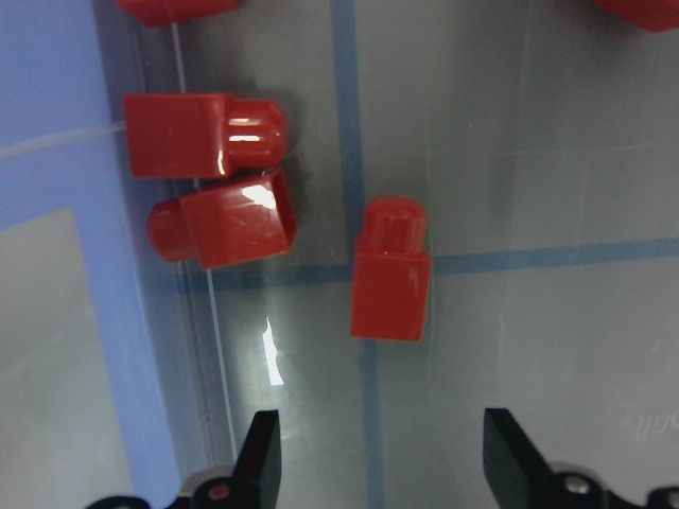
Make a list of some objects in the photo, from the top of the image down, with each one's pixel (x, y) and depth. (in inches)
1. red plastic block: [179, 135], 7.1 in
2. red plastic block: [247, 216], 7.5 in
3. red plastic block: [393, 268], 7.7 in

